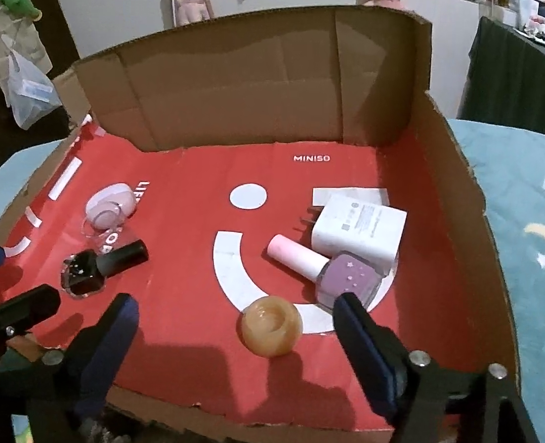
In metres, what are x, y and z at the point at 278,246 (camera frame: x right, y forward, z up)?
(0.004, 0.205, -0.017)

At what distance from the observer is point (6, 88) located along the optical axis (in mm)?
734

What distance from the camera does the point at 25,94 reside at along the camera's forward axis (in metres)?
0.77

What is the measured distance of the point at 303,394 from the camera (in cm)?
15.2

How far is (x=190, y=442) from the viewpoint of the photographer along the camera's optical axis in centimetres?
12.4

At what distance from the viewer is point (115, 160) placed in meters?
0.31

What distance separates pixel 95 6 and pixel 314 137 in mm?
1392

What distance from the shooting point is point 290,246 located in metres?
0.20

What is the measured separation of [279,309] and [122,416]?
11.6 centimetres

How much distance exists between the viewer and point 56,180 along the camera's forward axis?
0.844ft

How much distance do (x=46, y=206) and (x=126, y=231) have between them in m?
0.10

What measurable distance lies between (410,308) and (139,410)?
0.551 feet

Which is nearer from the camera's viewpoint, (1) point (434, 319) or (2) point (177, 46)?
(1) point (434, 319)

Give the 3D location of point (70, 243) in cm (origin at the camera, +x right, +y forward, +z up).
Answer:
(-19.2, 24.4, -2.3)

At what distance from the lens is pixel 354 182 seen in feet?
0.87

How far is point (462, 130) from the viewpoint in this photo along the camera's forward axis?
1.020ft

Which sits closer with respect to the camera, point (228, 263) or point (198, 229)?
point (228, 263)

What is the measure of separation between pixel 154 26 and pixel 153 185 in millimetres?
1177

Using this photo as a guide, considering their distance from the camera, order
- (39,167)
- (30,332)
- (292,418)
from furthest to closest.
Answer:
(39,167), (30,332), (292,418)

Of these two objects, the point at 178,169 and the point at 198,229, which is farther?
the point at 178,169

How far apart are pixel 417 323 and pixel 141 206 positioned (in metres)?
0.26

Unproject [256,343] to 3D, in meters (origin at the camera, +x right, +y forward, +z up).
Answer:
(-0.008, 0.166, -0.071)

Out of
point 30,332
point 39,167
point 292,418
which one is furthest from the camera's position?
point 39,167
